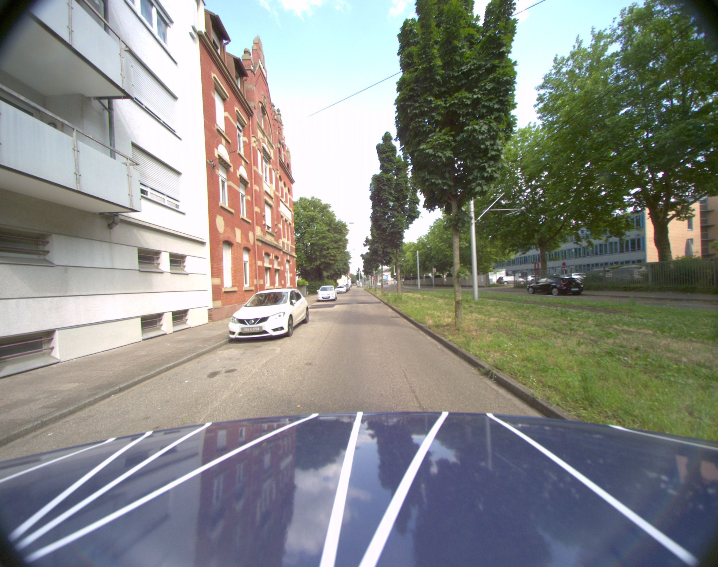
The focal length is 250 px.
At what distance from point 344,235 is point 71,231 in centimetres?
3992

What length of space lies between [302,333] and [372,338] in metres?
2.82

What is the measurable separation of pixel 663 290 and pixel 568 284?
4.73 metres

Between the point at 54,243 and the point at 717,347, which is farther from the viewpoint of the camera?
the point at 54,243

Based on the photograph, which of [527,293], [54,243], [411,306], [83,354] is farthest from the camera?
[527,293]

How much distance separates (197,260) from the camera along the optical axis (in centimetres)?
1038

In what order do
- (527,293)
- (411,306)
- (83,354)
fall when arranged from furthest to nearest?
(527,293), (411,306), (83,354)

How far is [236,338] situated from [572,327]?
376 inches

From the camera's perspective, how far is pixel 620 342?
5.55 m

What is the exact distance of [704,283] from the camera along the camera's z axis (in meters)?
14.6

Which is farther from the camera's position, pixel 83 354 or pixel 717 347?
pixel 83 354

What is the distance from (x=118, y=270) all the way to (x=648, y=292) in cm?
2778

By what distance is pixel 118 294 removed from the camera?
686 cm

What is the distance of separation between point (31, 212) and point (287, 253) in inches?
720

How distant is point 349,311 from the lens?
14.9m

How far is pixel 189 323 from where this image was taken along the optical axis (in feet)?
31.7

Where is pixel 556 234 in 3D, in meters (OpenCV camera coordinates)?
(21.09, -5.53, 27.14)

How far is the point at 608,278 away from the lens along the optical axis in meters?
21.6

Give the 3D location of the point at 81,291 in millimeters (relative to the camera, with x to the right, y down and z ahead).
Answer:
(-6565, 124, 5942)

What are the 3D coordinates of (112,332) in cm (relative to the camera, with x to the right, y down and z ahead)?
(-652, 121, 664)

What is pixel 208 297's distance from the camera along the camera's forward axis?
10952 mm

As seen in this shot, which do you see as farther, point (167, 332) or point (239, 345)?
point (167, 332)

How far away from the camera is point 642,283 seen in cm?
1828
